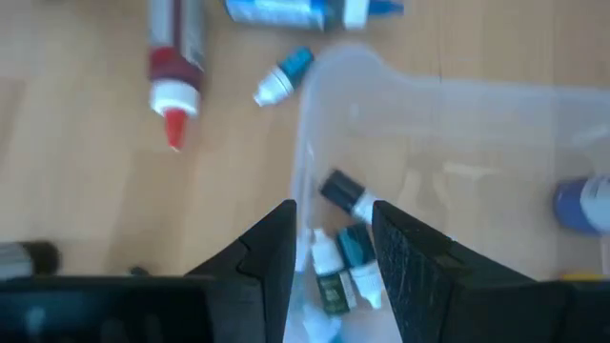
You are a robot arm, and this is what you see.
In this picture, how far from the camera is the white cap at 329,265? [meters]
=> 0.176 meters
The small red bottle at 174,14 — how much sideways and how much up or down to line up? [meters]
=> left 0.093 meters, then up 0.080 meters
Which vertical way does the arm shift, in its camera's picture, to aim straight at the white cap at 329,265?
=> down
What is the distance between the camera and the small red bottle? [meters]
=> 0.195 meters
